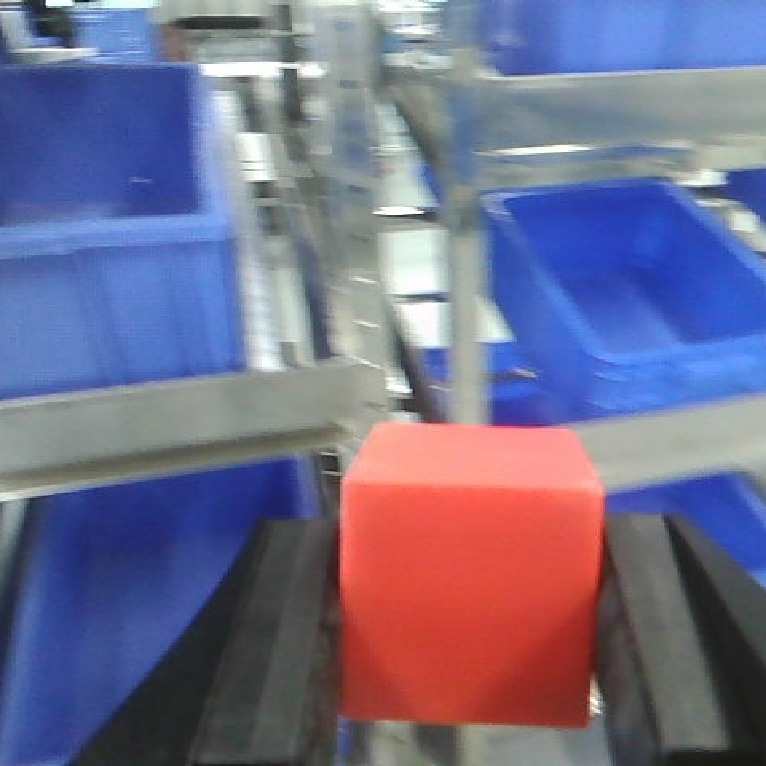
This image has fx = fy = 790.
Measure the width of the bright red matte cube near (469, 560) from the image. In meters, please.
~0.033 m
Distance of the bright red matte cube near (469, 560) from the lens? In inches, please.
~3.9 in
